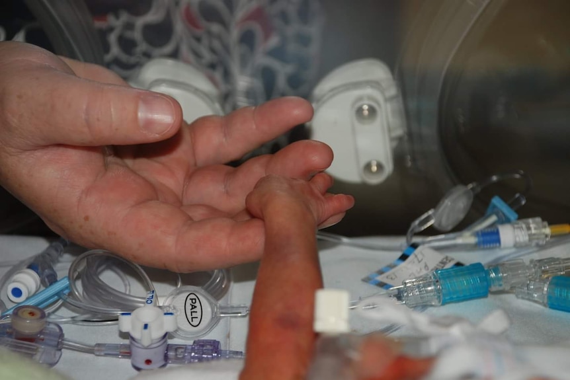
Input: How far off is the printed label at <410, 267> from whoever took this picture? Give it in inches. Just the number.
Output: 17.9
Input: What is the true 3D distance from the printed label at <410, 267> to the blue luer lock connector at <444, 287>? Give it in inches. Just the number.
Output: 1.3
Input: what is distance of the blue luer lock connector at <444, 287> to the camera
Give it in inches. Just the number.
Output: 16.7
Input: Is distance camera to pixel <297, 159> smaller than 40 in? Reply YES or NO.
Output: YES
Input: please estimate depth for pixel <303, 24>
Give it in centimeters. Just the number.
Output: 54.6
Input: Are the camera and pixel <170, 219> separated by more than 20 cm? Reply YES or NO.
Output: YES
